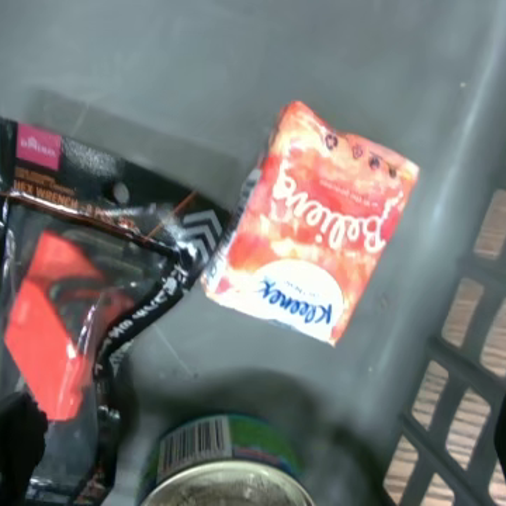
My fingers reach the tin can once I move 0.7 in to the left, 2.9 in down and 1.9 in forward.
